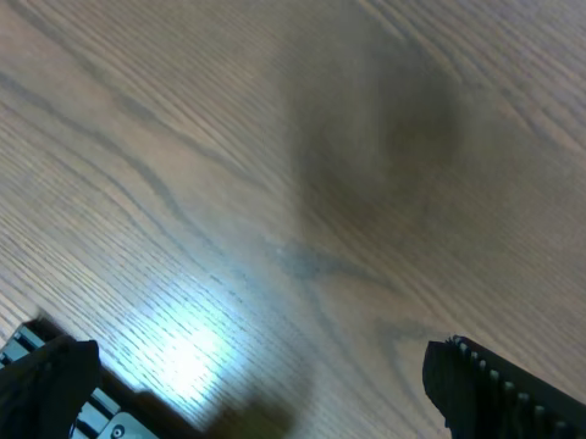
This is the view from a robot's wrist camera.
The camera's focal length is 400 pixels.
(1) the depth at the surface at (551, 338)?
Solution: 34.0 centimeters
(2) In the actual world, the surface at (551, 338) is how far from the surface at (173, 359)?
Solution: 31.1 centimeters
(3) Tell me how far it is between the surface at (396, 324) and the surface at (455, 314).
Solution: 5.1 centimeters
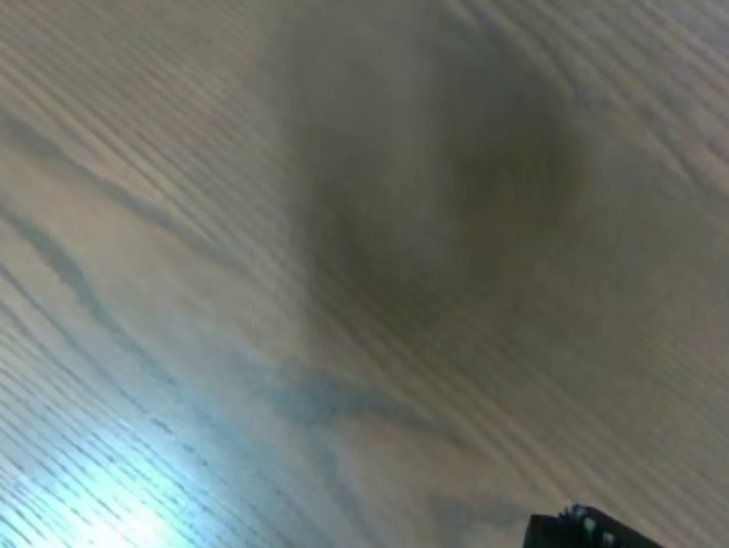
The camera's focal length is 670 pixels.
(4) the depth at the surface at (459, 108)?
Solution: 36.9 centimeters
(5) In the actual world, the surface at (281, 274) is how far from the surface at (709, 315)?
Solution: 21.9 centimeters
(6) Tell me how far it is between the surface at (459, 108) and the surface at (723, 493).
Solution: 23.3 centimeters
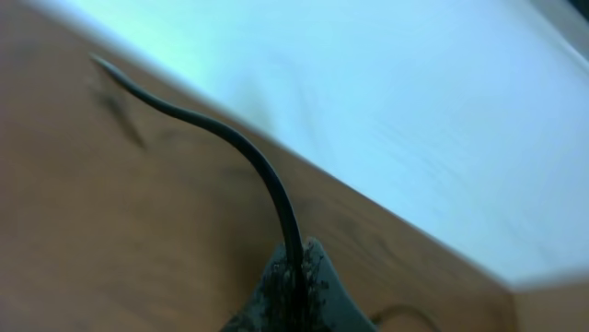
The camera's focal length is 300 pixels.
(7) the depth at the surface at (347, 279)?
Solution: 47.2 centimeters
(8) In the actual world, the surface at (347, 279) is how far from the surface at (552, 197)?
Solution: 34.1 centimeters
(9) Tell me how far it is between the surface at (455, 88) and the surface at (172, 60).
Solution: 38.9 centimeters
